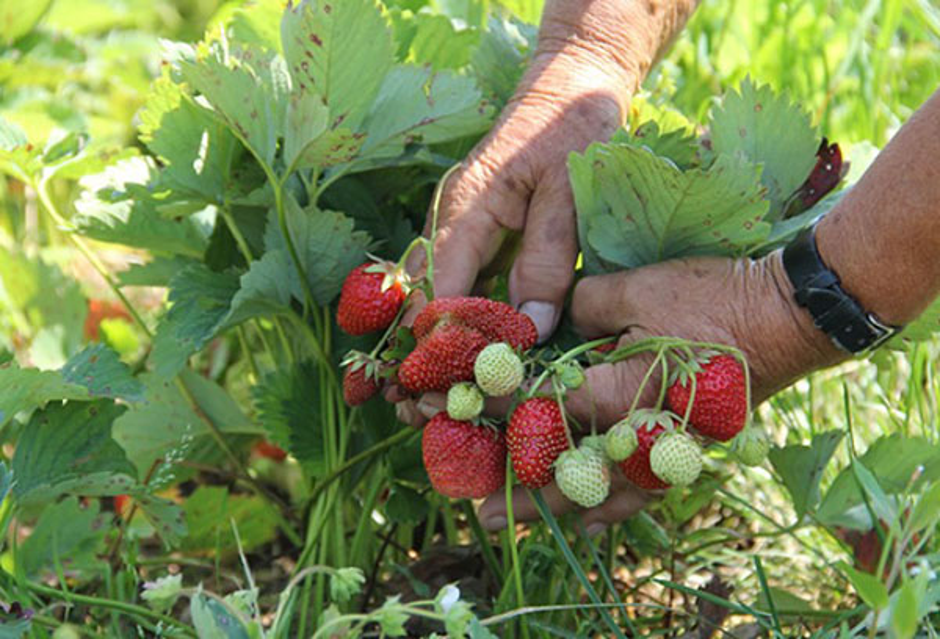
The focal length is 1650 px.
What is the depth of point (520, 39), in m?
0.928
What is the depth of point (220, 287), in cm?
80.3
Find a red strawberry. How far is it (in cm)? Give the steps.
Location: (478, 320)
Endpoints: (420, 312), (536, 331)
Span in pixels = √((536 - 420)² + (331 - 312)²) = 118 px
True span ≈ 5.1 cm
Depth = focal length · true span / span in pixels = 1650 · 5.1 / 118 = 71.3 cm
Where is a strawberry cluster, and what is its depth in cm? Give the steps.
Location: (535, 420)
Endpoints: (340, 326), (760, 461)
Span in pixels = √((760 - 340)² + (461 - 326)²) = 441 px
True span ≈ 18.8 cm
Depth = focal length · true span / span in pixels = 1650 · 18.8 / 441 = 70.3 cm
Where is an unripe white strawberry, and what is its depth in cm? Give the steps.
Location: (583, 476)
Endpoints: (563, 453), (603, 500)
Span in pixels = √((603 - 563)² + (500 - 453)²) = 62 px
True span ≈ 2.6 cm
Depth = focal length · true span / span in pixels = 1650 · 2.6 / 62 = 69.2 cm
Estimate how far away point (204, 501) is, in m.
0.908
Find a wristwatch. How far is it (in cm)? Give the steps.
Location: (831, 299)
Endpoints: (787, 246), (871, 348)
Span in pixels = √((871 - 787)² + (348 - 246)²) = 132 px
True span ≈ 5.8 cm
Depth = focal length · true span / span in pixels = 1650 · 5.8 / 132 = 72.5 cm
